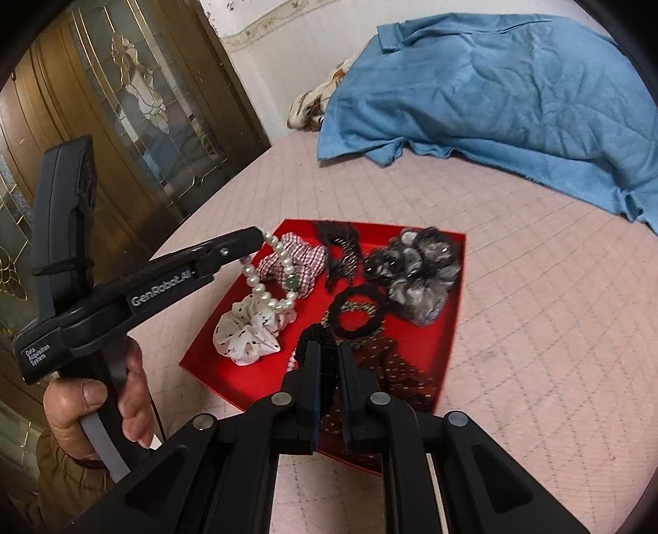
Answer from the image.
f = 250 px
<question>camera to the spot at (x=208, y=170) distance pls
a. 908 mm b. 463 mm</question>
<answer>a</answer>
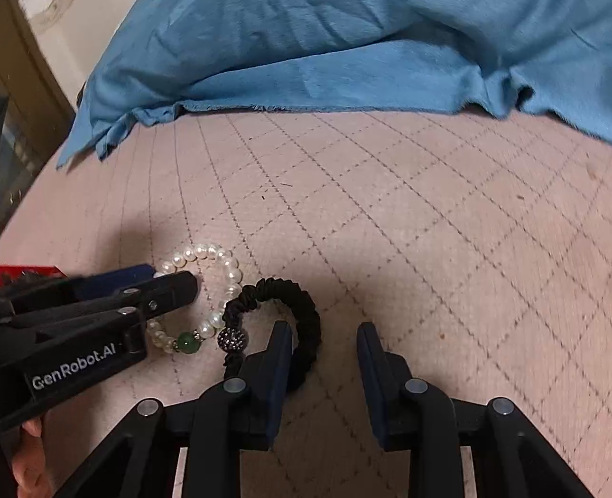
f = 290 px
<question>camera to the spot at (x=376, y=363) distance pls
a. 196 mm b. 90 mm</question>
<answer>b</answer>
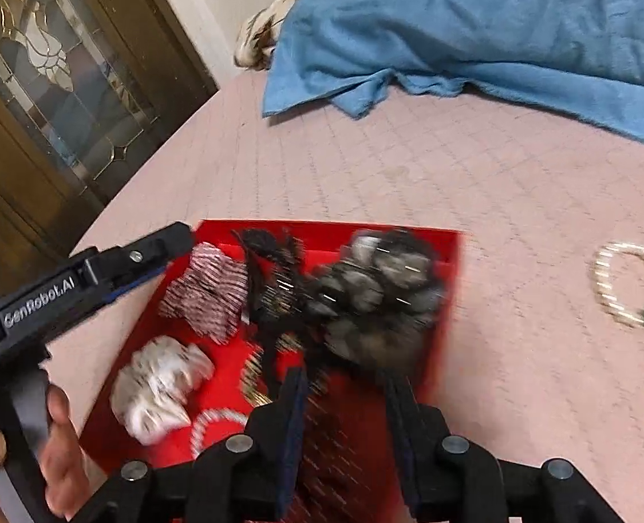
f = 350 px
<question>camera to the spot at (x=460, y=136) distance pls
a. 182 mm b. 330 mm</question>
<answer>b</answer>
